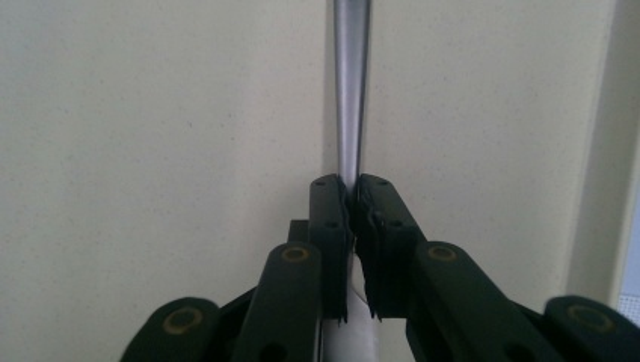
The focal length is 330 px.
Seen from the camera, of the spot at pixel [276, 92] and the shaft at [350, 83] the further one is the spot at pixel [276, 92].
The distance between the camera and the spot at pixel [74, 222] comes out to 11 centimetres.
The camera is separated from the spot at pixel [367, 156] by 11 centimetres.
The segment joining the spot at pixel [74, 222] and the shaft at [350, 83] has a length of 11 centimetres.
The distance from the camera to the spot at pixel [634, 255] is 13 centimetres.
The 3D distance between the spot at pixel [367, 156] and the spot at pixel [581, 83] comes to 9 centimetres.
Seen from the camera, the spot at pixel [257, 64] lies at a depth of 12 centimetres.
